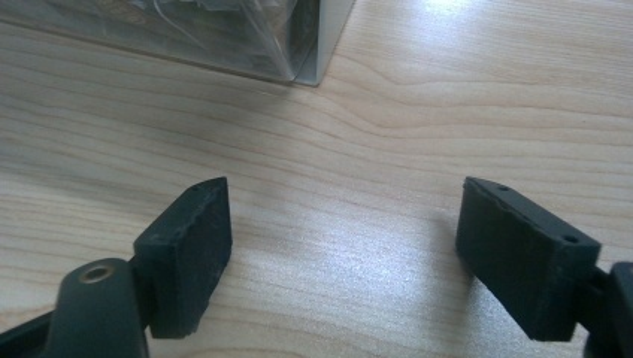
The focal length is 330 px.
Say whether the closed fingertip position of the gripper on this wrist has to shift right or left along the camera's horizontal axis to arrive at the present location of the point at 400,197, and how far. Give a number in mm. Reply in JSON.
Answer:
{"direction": "right", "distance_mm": 21}

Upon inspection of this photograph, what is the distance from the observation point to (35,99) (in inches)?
5.34

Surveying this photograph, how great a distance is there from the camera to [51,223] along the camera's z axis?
0.356 feet

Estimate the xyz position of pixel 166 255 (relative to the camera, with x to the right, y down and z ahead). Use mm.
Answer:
(-28, 15, 61)

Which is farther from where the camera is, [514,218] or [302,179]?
[302,179]

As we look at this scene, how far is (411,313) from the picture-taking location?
95 millimetres

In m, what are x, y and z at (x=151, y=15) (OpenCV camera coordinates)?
(-0.059, -0.059, 0.116)

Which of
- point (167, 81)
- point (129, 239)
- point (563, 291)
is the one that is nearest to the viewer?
point (563, 291)

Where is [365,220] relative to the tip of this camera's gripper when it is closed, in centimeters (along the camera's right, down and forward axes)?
(0.8, 0.7, -0.3)

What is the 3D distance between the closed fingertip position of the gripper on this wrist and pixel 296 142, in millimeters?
29

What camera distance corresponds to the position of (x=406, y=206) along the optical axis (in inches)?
4.39

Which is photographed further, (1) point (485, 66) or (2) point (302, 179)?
(1) point (485, 66)

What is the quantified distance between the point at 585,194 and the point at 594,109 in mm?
43

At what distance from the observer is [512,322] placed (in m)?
0.093

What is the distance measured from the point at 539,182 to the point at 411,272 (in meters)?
0.060

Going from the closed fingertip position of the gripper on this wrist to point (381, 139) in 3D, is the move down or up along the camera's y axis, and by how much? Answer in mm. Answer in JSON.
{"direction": "up", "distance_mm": 22}

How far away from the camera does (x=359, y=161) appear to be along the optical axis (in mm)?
120

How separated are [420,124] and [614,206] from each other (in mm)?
71

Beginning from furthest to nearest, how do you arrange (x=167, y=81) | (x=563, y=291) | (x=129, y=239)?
(x=167, y=81)
(x=129, y=239)
(x=563, y=291)

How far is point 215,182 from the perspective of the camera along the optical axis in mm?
84

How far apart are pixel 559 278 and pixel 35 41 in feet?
0.716

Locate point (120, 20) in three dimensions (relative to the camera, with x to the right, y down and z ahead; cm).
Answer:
(-7.7, -6.2, 12.7)

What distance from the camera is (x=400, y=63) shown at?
0.145 metres

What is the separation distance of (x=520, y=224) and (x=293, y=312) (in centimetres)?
6.4

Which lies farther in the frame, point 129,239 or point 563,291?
point 129,239

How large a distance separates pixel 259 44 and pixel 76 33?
0.349 ft

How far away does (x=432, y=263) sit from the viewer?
0.102 meters
